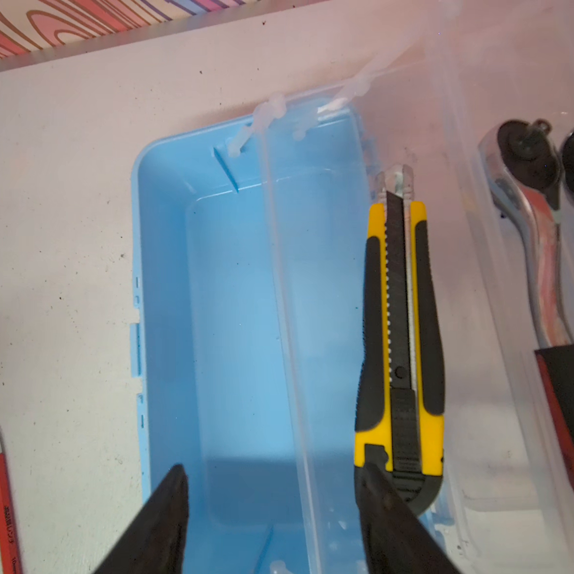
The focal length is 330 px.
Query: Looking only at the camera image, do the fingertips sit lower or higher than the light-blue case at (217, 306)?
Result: Lower.
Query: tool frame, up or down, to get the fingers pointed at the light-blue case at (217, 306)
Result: Down.
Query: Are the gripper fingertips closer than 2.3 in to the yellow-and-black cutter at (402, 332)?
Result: Nope.
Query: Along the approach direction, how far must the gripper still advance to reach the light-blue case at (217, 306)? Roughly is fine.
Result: 18 cm.
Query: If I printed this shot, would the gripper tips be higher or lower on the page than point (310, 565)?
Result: Higher.
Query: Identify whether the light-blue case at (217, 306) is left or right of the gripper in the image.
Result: Left.
